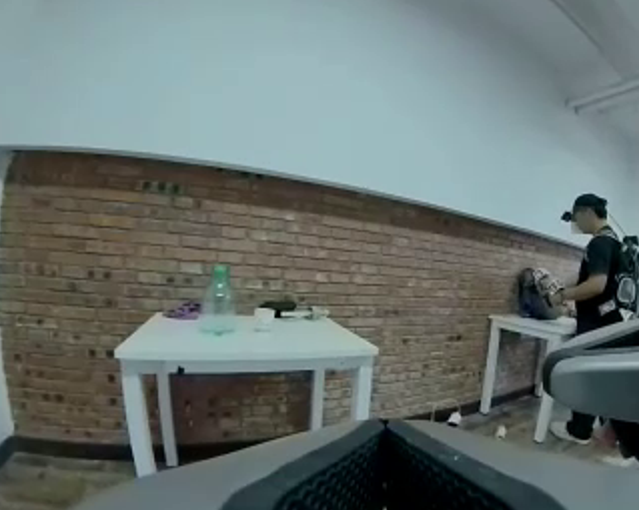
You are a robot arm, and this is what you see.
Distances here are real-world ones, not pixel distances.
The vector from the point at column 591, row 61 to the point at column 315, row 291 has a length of 3.23 m.
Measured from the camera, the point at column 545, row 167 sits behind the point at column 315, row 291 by 0.44 m.
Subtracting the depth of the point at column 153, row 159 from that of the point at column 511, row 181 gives 0.52 m.
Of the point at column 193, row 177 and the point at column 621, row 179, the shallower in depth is the point at column 193, row 177.
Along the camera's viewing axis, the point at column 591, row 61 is 1.87 m out.
